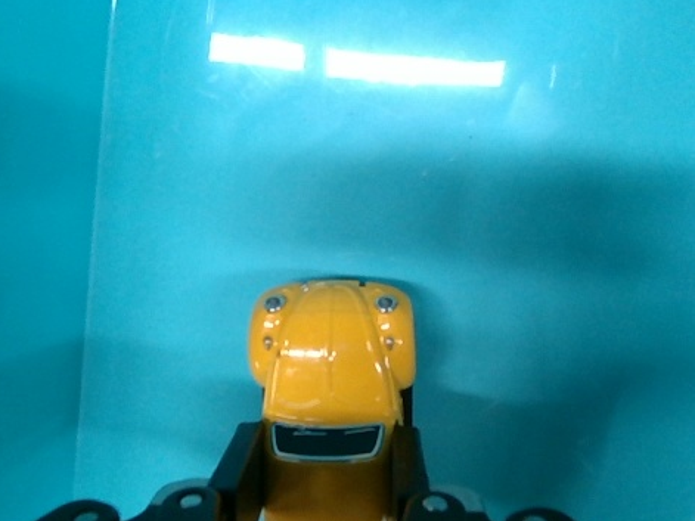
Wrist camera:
**what is distance of the surface at (14,62) to the camera
I need it in centimetres. No need to be exact. Spell it out.**
Fifteen centimetres

**Estimate depth: the surface at (459,9). I need it in centimetres. No need to be exact. Spell it out.**
Seventeen centimetres

**closer to camera: the surface at (537,424) or the surface at (363,468)?**
The surface at (363,468)

**Depth estimate for the surface at (281,490), please. I need it in centimetres. No need to be exact. Spell it out.**
Fifteen centimetres

